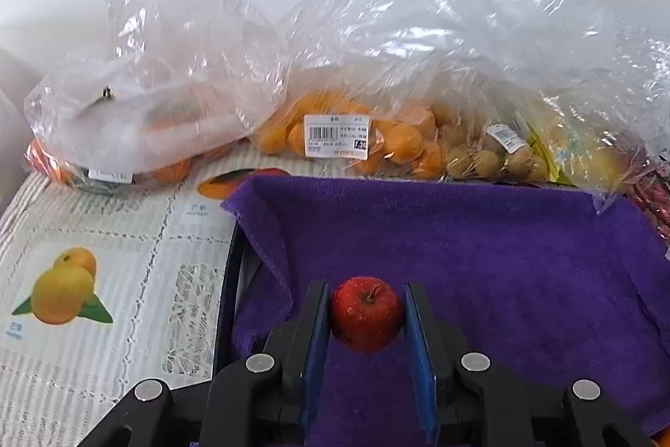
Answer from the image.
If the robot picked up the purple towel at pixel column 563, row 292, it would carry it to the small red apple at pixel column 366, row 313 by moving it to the left in the frame.
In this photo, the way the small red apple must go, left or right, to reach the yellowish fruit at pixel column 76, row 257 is left.
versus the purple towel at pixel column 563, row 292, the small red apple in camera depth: closer
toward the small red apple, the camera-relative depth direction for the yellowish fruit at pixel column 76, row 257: closer
